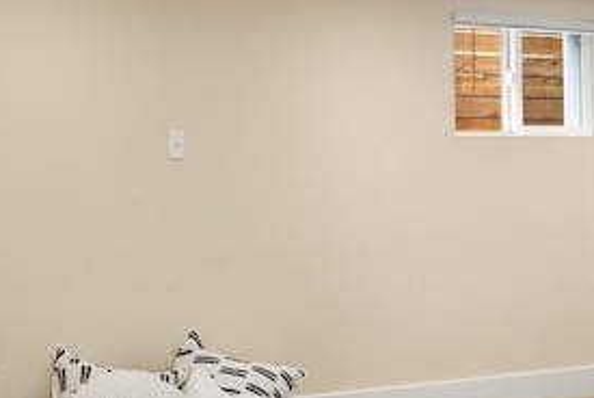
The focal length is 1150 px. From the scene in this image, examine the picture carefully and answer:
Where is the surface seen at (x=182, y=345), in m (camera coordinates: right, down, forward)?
(-0.48, 0.61, 4.76)

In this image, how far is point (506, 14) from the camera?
5654 mm

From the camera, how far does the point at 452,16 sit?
216 inches

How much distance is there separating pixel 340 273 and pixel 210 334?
0.69 m

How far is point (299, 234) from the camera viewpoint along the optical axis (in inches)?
200

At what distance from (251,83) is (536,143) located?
1595 mm

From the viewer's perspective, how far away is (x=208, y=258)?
486 centimetres

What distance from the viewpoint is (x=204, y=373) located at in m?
4.51

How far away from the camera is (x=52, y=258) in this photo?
4.52 meters

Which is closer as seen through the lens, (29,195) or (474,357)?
(29,195)

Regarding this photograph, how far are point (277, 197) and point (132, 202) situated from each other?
0.68 m

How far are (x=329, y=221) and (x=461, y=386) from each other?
105cm

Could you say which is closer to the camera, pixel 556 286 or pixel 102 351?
pixel 102 351

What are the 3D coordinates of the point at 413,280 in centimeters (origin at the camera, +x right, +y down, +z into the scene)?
(54, 38, 537)

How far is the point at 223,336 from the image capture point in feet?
16.0

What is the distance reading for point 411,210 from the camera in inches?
212

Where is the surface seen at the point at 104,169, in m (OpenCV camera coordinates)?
(-0.78, -0.12, 4.65)

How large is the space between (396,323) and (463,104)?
1.22 metres

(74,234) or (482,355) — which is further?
(482,355)

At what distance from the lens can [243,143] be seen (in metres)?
4.96

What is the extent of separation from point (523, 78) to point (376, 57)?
3.40 ft
